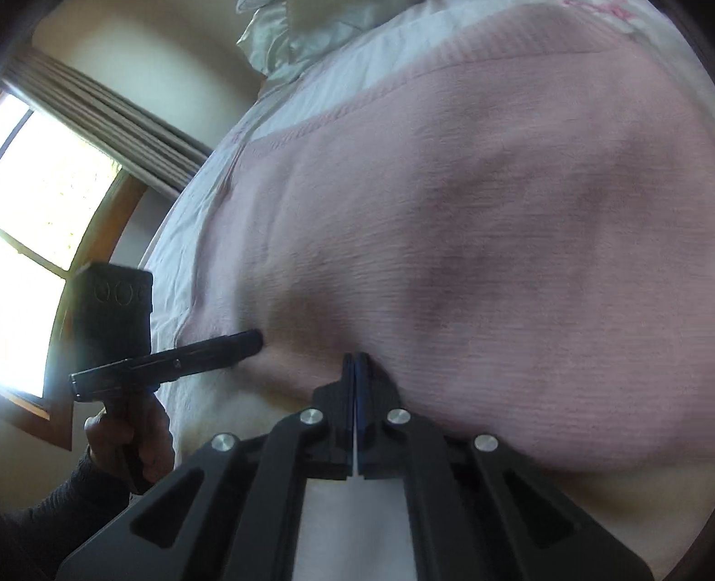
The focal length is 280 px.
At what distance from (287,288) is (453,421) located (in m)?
0.117

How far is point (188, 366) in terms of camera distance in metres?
0.147

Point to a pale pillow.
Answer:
[287, 37]

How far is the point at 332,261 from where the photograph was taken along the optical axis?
0.142m

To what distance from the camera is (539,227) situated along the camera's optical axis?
8.3 centimetres

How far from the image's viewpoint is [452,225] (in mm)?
104

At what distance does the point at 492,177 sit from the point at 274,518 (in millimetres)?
133

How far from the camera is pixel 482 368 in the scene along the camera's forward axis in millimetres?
84

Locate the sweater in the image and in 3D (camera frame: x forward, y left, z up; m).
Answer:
(491, 247), at (0.093, -0.049, 0.016)

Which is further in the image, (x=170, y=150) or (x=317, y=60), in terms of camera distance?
(x=170, y=150)

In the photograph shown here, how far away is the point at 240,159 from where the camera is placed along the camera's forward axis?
1.059ft

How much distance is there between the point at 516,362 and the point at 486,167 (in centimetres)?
7.6

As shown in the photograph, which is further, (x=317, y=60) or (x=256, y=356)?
(x=317, y=60)

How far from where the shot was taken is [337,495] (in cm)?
9.6

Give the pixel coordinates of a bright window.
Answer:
(36, 201)

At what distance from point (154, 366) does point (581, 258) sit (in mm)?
219

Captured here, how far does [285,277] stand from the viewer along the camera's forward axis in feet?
0.542

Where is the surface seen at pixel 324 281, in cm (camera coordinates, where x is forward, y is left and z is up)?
(14.3, 1.7, 0.4)

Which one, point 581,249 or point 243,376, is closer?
point 581,249

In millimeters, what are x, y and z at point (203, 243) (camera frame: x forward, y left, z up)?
(311, 195, 60)
